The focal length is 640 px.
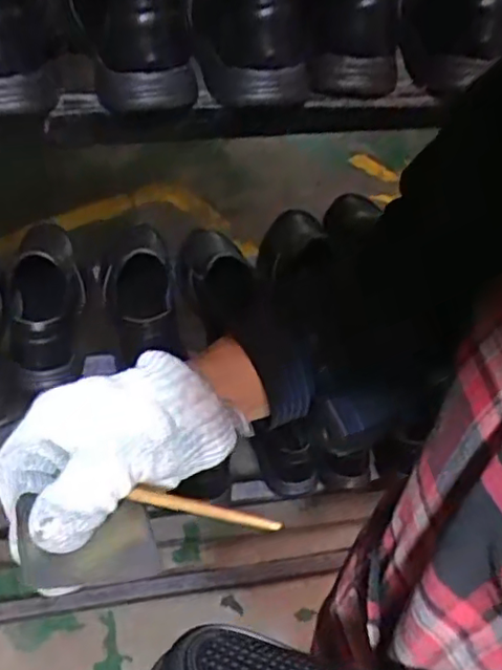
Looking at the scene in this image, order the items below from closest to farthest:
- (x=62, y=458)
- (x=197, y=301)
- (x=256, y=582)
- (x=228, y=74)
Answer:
(x=62, y=458)
(x=228, y=74)
(x=197, y=301)
(x=256, y=582)

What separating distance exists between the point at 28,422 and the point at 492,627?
0.738ft

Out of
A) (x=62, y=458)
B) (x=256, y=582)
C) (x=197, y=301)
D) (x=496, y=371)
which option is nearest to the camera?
(x=496, y=371)

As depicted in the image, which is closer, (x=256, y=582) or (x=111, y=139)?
(x=111, y=139)

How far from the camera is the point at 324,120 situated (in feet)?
1.96

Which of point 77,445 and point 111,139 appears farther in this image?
point 111,139

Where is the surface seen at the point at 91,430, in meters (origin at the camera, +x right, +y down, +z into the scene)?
(-0.077, 0.046, 0.303)

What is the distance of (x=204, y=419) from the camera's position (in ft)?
1.03

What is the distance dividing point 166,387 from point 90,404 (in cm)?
3.8

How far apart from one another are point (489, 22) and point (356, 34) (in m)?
0.11

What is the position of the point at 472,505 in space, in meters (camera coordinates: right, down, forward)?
(0.088, 0.068, 0.255)

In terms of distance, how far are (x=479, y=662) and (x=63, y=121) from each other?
0.50 metres

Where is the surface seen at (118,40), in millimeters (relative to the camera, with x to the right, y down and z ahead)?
(-111, -244, 560)

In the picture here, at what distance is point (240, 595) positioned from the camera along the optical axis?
1.33m

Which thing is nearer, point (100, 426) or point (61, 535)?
point (61, 535)

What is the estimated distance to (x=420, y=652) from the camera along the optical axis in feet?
0.95

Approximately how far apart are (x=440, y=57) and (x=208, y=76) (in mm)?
200

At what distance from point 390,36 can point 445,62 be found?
5.3 cm

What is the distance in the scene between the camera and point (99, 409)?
1.018 feet

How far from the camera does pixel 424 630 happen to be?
0.28 m

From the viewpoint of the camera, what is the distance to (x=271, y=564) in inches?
51.15

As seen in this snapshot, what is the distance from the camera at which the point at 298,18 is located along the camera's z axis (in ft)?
1.75

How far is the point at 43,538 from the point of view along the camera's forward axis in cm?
25.9
